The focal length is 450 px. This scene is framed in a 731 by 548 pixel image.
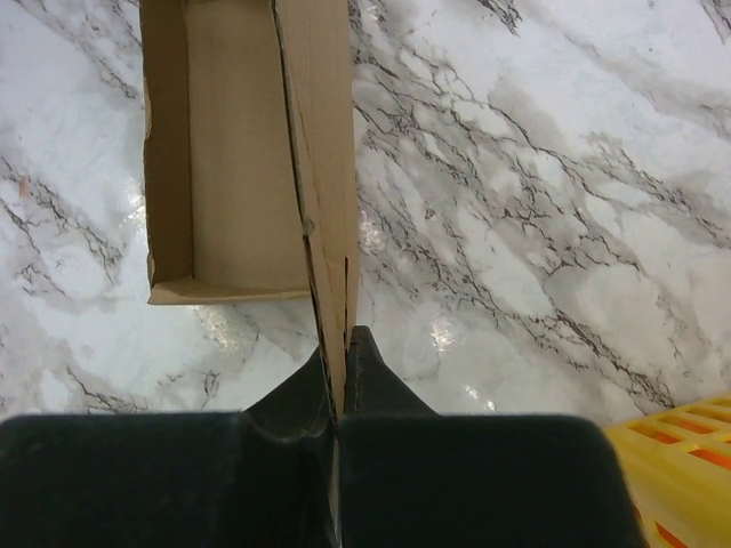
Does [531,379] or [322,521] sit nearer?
[322,521]

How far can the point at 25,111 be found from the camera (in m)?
0.256

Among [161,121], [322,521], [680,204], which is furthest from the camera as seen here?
[680,204]

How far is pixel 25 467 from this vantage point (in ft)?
0.105

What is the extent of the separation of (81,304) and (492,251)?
23.0 centimetres

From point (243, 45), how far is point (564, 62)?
0.600 ft

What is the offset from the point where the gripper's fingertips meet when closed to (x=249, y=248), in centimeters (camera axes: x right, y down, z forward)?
(-5.7, -3.5, 9.1)

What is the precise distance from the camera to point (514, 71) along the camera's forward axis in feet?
0.839

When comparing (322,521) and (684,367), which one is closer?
(322,521)

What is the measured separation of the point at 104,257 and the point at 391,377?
217 millimetres

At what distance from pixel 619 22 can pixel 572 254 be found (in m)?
0.140

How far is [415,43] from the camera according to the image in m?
0.257

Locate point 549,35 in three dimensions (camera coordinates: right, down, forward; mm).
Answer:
(105, -139, 257)

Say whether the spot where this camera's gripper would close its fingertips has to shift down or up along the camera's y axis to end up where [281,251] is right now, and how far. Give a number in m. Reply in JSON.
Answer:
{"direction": "up", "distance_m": 0.033}

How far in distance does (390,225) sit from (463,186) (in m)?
0.046

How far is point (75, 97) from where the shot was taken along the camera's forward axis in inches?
10.09

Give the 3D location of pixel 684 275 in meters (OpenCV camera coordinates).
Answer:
(0.175, 0.000, 0.246)

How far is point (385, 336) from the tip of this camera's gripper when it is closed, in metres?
0.098

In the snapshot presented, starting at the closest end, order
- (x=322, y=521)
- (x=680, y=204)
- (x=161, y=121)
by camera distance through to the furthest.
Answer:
(x=322, y=521) < (x=161, y=121) < (x=680, y=204)

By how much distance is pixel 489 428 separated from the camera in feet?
0.110

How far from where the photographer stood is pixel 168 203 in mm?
229

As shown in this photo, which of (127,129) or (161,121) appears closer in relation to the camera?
(161,121)

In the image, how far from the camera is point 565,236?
0.814 feet

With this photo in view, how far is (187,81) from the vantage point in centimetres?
24.6

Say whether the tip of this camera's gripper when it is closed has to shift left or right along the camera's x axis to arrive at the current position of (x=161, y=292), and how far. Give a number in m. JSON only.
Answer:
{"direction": "left", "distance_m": 0.098}

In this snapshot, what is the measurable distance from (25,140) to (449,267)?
0.828ft

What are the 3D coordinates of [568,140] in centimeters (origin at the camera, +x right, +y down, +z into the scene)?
(11.3, -7.7, 25.2)
